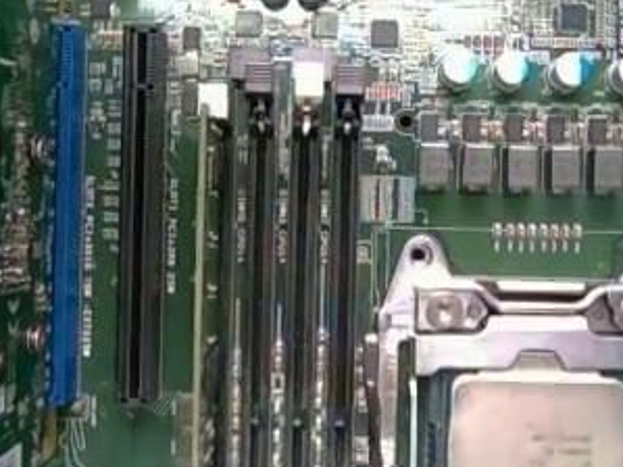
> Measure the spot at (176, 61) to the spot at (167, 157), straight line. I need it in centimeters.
About 2.3 centimetres
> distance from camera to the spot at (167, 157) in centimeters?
About 20.1 centimetres
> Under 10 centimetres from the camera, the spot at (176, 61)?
No
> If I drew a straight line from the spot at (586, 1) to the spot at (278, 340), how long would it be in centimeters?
About 11.1 centimetres
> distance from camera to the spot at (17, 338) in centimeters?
About 17.1 centimetres
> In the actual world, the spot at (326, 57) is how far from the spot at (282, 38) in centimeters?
About 1.3 centimetres
